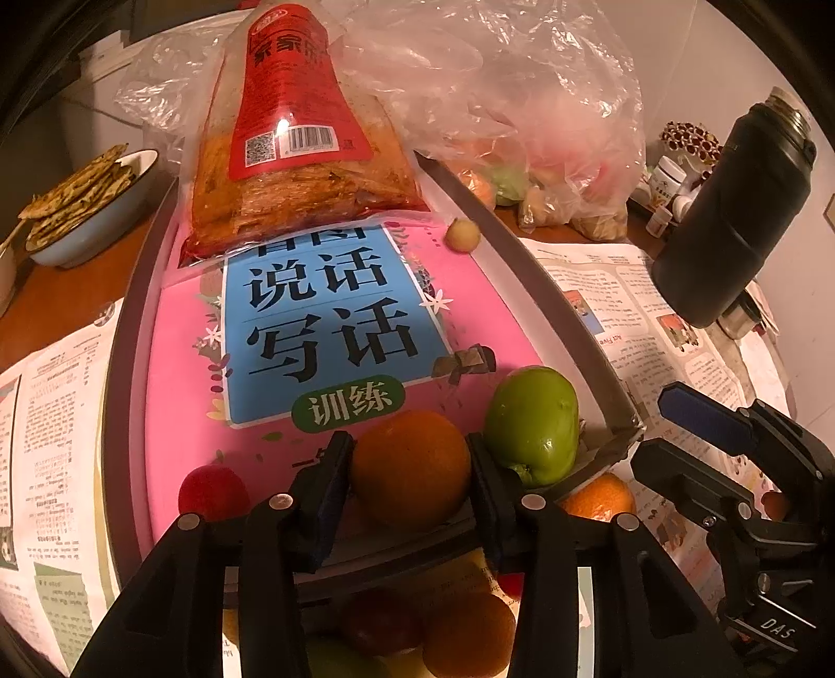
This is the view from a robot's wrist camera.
Operator: Is the width of the orange at pixel (410, 464) under 8 cm?
[1] Yes [2] No
Robot: [1] Yes
Operator: How must the orange at pixel (410, 464) translate in the camera frame (left/right, up/down, forward/back) to arrive where the big green fruit at pixel (532, 424) is?
[1] 4.1 cm right, 0.9 cm up, 1.1 cm forward [2] 4.1 cm left, 0.9 cm up, 1.1 cm forward
Robot: [1] 4.1 cm right, 0.9 cm up, 1.1 cm forward
